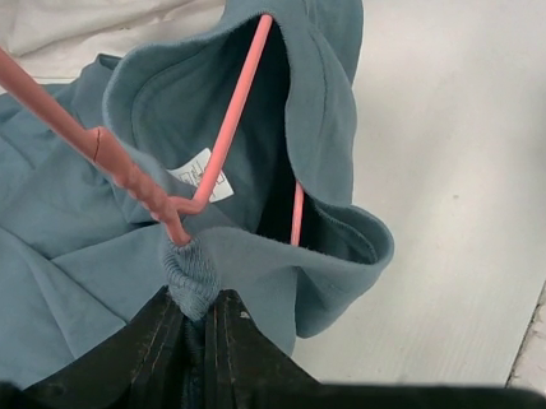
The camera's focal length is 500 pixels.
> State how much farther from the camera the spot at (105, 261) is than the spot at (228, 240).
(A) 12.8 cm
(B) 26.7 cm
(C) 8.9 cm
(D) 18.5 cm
(B) 26.7 cm
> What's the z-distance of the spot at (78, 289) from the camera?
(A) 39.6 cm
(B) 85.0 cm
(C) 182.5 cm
(A) 39.6 cm
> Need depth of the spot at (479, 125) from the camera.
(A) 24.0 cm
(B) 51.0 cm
(B) 51.0 cm
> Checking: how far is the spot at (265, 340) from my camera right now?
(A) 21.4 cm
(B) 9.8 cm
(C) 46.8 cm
(B) 9.8 cm
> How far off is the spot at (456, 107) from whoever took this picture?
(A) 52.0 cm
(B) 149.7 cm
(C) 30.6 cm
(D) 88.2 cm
(A) 52.0 cm
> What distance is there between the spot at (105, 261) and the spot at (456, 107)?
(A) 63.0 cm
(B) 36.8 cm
(B) 36.8 cm
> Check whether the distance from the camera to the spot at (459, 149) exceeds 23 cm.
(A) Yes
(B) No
(A) Yes
